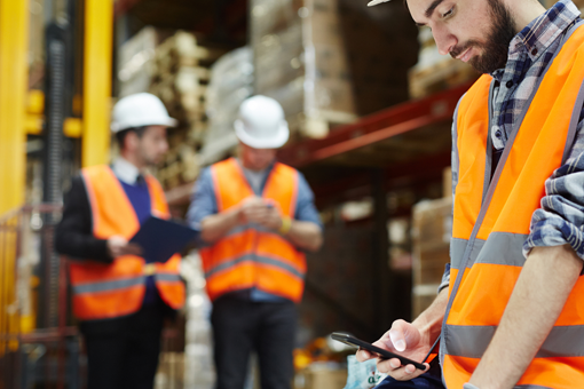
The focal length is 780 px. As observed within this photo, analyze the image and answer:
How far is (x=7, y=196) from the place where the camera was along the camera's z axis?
6.71 metres

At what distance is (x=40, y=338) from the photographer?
5127mm

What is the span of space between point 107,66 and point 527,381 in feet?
19.7

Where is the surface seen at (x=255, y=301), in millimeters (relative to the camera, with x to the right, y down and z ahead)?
(-194, 578, 4202)

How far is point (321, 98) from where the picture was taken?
5.48 m

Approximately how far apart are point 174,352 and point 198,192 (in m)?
2.85

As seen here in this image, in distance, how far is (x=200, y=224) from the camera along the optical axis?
4.30 meters

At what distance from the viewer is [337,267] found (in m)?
6.33

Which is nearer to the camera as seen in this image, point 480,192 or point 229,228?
point 480,192

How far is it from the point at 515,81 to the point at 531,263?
44 cm

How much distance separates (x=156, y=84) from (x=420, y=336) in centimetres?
641

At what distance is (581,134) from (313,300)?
4.75m

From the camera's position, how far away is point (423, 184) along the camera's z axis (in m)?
7.56

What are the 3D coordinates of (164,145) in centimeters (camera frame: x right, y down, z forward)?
(-74, -28, 456)

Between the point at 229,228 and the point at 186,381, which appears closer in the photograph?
the point at 229,228

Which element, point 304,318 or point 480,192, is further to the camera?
point 304,318

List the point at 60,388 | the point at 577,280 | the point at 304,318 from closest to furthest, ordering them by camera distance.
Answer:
1. the point at 577,280
2. the point at 60,388
3. the point at 304,318

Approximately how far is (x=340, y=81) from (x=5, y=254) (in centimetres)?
271

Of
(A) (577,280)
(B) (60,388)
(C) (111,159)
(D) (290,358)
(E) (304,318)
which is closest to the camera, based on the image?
(A) (577,280)

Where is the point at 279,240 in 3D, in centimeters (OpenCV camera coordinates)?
(-7, 26, 437)

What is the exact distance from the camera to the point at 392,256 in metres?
8.97

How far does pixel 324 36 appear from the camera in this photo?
5501 mm

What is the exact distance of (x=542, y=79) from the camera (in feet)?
5.05
